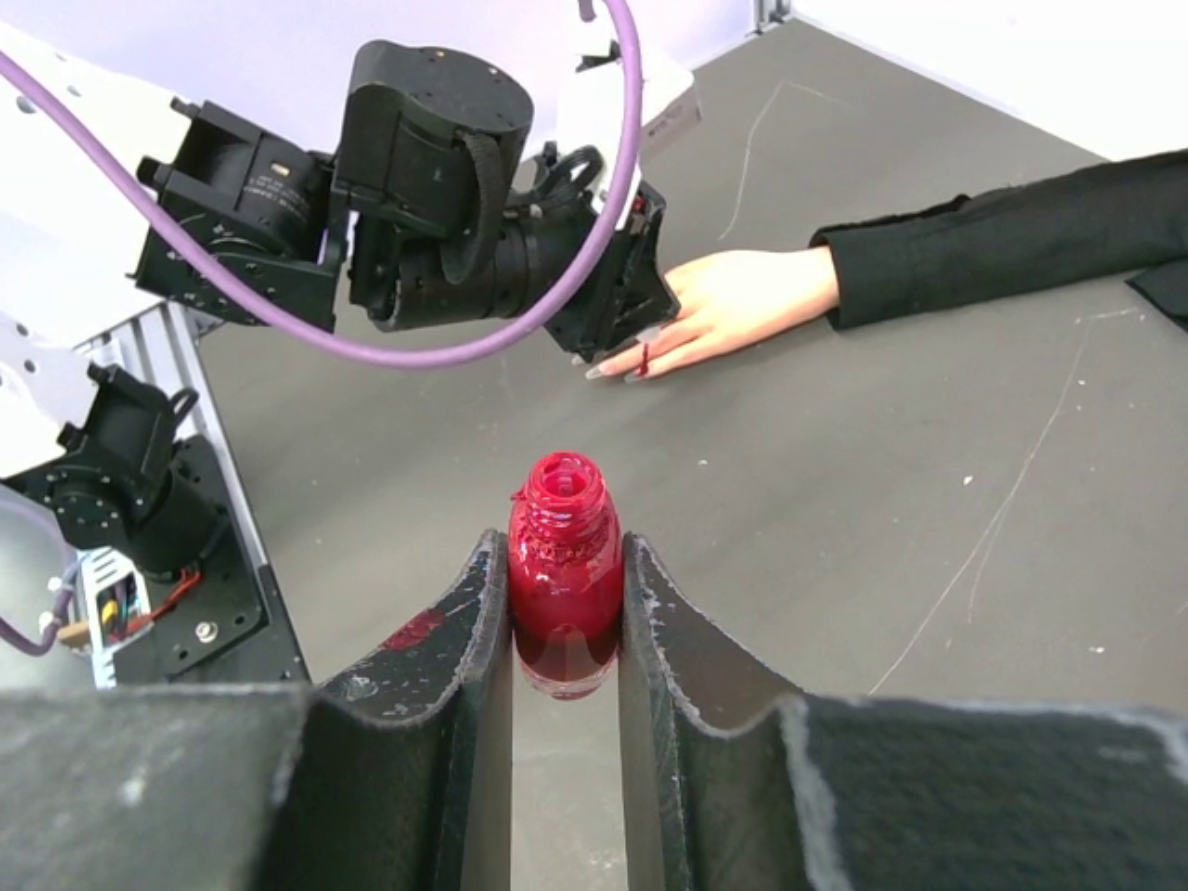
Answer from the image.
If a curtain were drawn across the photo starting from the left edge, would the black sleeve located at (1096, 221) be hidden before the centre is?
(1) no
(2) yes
1
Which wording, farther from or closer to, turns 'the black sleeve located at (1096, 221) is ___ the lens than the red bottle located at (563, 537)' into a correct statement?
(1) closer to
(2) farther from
2
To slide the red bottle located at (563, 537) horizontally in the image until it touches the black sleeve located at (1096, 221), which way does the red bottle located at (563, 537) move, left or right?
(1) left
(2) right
2
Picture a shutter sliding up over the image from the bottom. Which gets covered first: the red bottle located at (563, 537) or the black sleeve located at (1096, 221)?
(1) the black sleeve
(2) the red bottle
2
